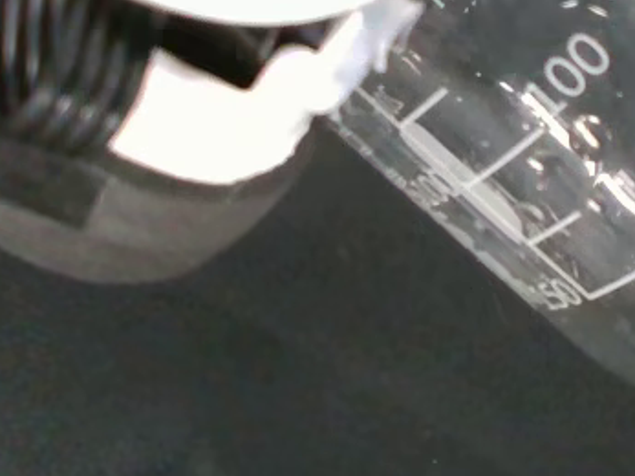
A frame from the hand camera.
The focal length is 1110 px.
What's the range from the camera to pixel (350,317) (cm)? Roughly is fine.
approximately 29 cm
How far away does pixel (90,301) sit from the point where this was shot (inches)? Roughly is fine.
approximately 11 in
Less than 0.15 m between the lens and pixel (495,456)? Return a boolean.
false
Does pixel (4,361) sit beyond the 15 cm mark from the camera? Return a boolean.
true
